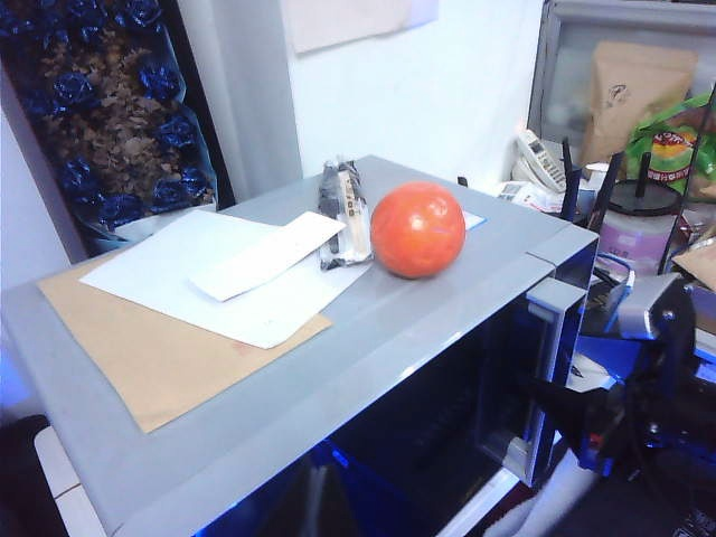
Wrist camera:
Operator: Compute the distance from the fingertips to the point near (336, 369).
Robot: 24.7 centimeters
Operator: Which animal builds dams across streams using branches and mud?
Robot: The beaver
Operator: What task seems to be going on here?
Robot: The robot may be about to handle something on the desk, but the exact task isn't clear.
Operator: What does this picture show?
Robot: It shows a grey desk in a cluttered room, with a tomato-like red object, a small packet and some sheets of paper on top.
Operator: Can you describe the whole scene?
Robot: A grey desk stands against a white wall, holding brown and white paper, a shiny packet and a round red object. Blue flowers in a dark-edged display are behind it on the left. On the right are a corded phone, a brown paper bag, a green packet and other clutter, with dark equipment in front.
